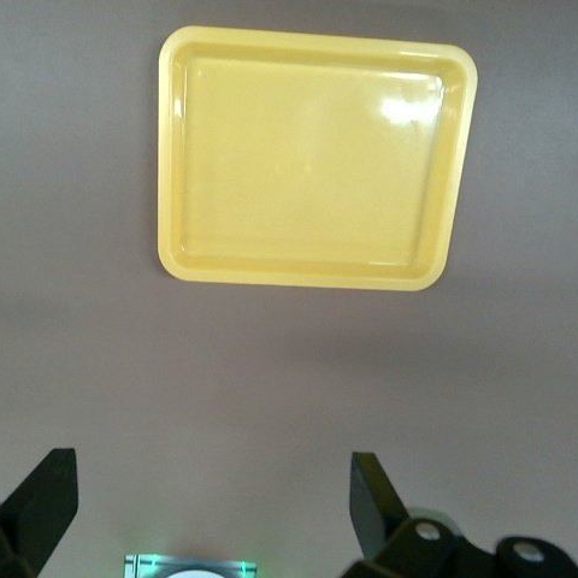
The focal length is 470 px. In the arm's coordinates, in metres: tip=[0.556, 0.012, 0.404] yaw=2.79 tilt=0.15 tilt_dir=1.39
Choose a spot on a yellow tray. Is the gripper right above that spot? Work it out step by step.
Yellow tray: pixel (311, 153)
Where the gripper would land: (227, 252)
Error right in the picture ≈ 0.098 m
Error up in the picture ≈ 0.113 m
Picture right, in the arm's axes = (cos(yaw), sin(yaw)) = (cos(2.79), sin(2.79)) = (-0.939, 0.344)
Picture up, in the arm's axes = (-sin(yaw), cos(yaw)) = (-0.344, -0.939)
Move = error right × picture right + error up × picture up = 0.098 × (-0.939, 0.344) + 0.113 × (-0.344, -0.939) = (-0.131, -0.072) m
New position = tip + move = (0.556, 0.012) + (-0.131, -0.072) = (0.425, -0.060) m
Length of the move = √((-0.131)² + (-0.072)²) = 0.149 m
Lined up (within 0.02 m)? 0.149 ≥ 0.02, so no
